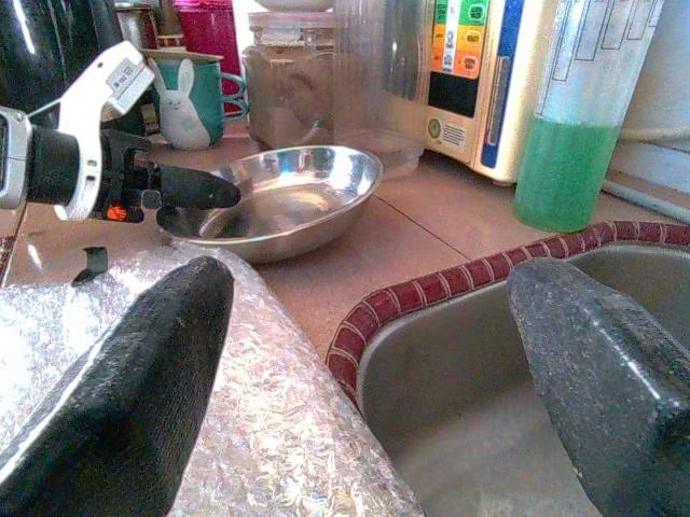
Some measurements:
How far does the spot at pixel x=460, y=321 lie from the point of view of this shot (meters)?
0.290 meters.

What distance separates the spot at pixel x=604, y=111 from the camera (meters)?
0.288 meters.

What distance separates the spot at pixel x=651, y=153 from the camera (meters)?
0.421 meters.

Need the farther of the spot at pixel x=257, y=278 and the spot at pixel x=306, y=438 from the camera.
The spot at pixel x=257, y=278.

